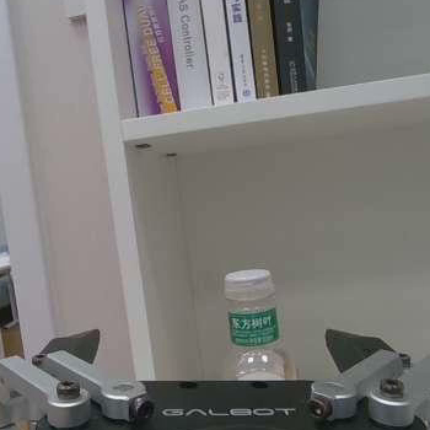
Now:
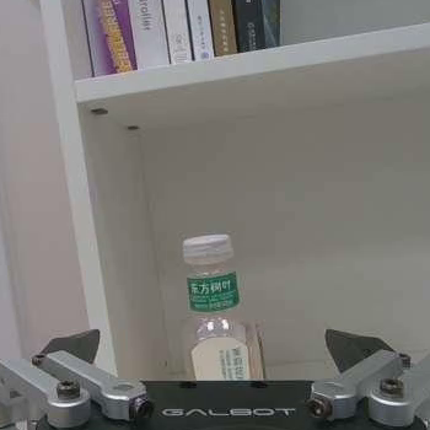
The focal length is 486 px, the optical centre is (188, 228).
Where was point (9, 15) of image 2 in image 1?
[52, 43]
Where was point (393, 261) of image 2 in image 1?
[428, 287]
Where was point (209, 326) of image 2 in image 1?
[249, 360]
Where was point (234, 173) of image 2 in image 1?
[269, 198]
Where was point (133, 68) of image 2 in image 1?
[176, 106]
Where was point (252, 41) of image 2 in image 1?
[293, 79]
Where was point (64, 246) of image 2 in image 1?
[102, 266]
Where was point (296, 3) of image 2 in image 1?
[333, 31]
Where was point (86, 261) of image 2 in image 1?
[130, 293]
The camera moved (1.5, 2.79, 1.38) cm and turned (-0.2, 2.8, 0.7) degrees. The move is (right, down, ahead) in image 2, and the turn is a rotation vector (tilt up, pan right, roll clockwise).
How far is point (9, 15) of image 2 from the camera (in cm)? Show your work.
Same point in image 1: (52, 43)
Lens distortion: small
With the camera's turn undone = (52, 43) rotated by (0.2, -2.8, -0.7) degrees = (23, 40)
Parallax in y = 40 − 15 = 25 px
Pixels from centre = 40 − 228 = -188 px
Depth = (focal length × move down − pixels from centre × move ahead) ÷ parallax = (486 × 2.79 − (-188) × 1.38) ÷ 25 = (1355.94 − (-259.44)) ÷ 25 = 1615.38 ÷ 25 = 64.6 cm
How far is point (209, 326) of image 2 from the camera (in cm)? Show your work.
Same point in image 1: (249, 360)
Lens distortion: small
With the camera's turn undone = (249, 360) rotated by (0.2, -2.8, -0.7) degrees = (227, 357)
Parallax in y = 357 − 326 = 31 px
Pixels from centre = 357 − 228 = 129 px
Depth = (focal length × move down − pixels from centre × move ahead) ÷ parallax = (486 × 2.79 − 129 × 1.38) ÷ 31 = (1355.94 − 178.02) ÷ 31 = 1177.92 ÷ 31 = 38.0 cm
